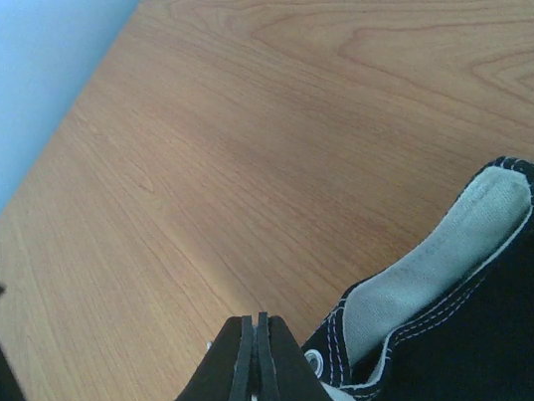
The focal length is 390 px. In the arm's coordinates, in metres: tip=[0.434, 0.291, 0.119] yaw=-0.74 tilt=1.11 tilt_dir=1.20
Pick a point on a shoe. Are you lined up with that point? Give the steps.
Shoe: pixel (445, 345)
Spot straight below the gripper: (339, 360)
Offset right in the image: about 0.028 m
Offset up in the image: about 0.005 m
Image right, in the arm's axes = (cos(yaw), sin(yaw)) = (cos(-0.74), sin(-0.74)) = (0.738, -0.674)
Image up, in the arm's axes = (-sin(yaw), cos(yaw)) = (0.674, 0.738)
Move = offset right * image right + offset up * image up = 0.028 * (0.738, -0.674) + 0.005 * (0.674, 0.738) = (0.024, -0.015) m
Goal = tip + move = (0.434, 0.291) + (0.024, -0.015) = (0.458, 0.276) m
Distance to move = sqrt(0.024^2 + (-0.015)^2) = 0.028 m
Lined up (within 0.02 m)? 0.028 >= 0.02, so no
